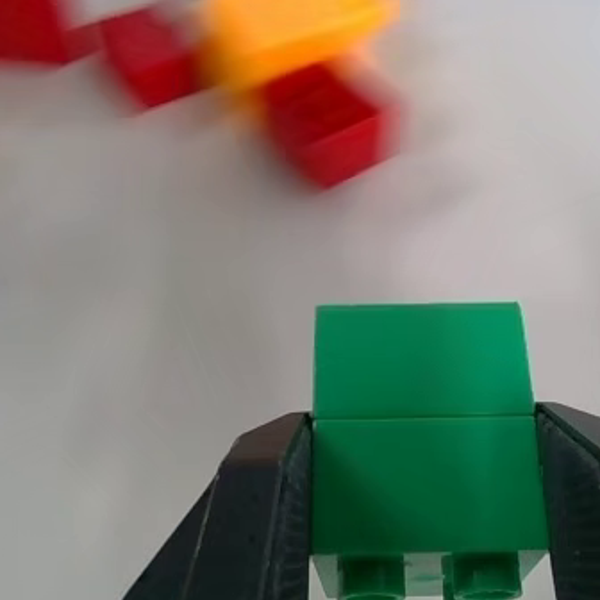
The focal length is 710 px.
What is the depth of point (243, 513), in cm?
7.0
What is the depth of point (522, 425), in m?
0.097
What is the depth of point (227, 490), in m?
0.072
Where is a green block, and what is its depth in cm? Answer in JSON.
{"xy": [422, 361], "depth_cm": 10.1}
